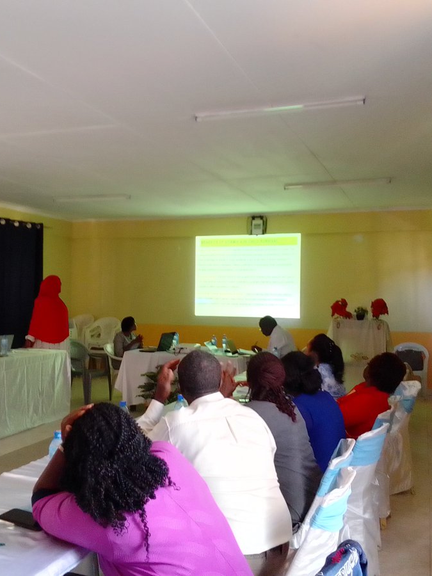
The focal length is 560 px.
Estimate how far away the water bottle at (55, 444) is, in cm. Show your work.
Endpoints: (60, 431), (50, 459)
Actual size ~ 12.0 cm
Size in the image = sqrt((60 - 50)**2 + (459 - 431)**2) = 30 px
Depth = focal length * actual size / size in the image = 560 * 12.0 / 30 = 224.0 cm
